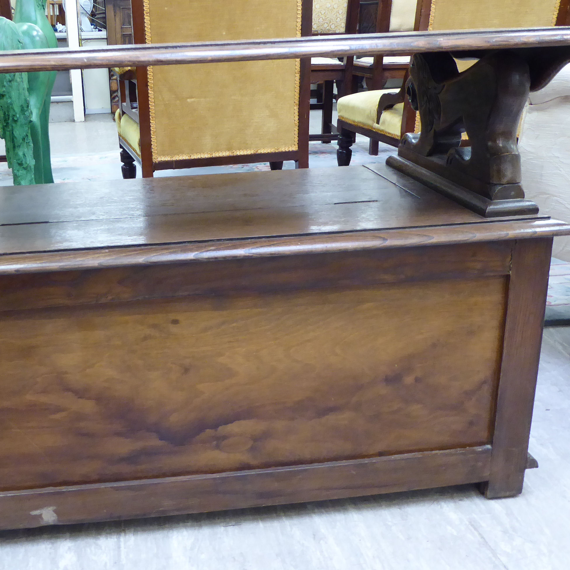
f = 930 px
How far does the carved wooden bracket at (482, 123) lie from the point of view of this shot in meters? 1.4 m
